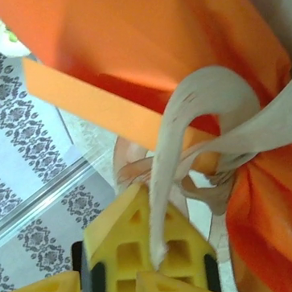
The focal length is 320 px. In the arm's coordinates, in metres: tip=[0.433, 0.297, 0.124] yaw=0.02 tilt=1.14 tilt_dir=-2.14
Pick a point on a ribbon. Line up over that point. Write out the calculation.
Ribbon: pixel (194, 104)
Where the gripper would land: (259, 154)
Error right in the image ≈ -0.023 m
Error up in the image ≈ 0.018 m
Image right, in the arm's axes = (cos(yaw), sin(yaw)) = (cos(0.02), sin(0.02)) = (1.000, 0.020)
Image up, in the arm's axes = (-sin(yaw), cos(yaw)) = (-0.020, 1.000)
Move = error right * image right + error up * image up = -0.023 * (1.000, 0.020) + 0.018 * (-0.020, 1.000) = (-0.023, 0.018) m
New position = tip + move = (0.433, 0.297) + (-0.023, 0.018) = (0.410, 0.315) m
Length of the move = sqrt((-0.023)^2 + 0.018^2) = 0.029 m
Lined up already (within 0.02 m)? 0.029 >= 0.02, so no
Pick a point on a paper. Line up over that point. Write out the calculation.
Paper: pixel (130, 27)
Where the gripper would land: (259, 154)
Error right in the image ≈ -0.056 m
Error up in the image ≈ 0.014 m
Image right, in the arm's axes = (cos(yaw), sin(yaw)) = (cos(0.02), sin(0.02)) = (1.000, 0.020)
Image up, in the arm's axes = (-sin(yaw), cos(yaw)) = (-0.020, 1.000)
Move = error right * image right + error up * image up = -0.056 * (1.000, 0.020) + 0.014 * (-0.020, 1.000) = (-0.056, 0.013) m
New position = tip + move = (0.433, 0.297) + (-0.056, 0.013) = (0.377, 0.310) m
Length of the move = sqrt((-0.056)^2 + 0.013^2) = 0.057 m
Lined up already (within 0.02 m)? 0.057 >= 0.02, so no
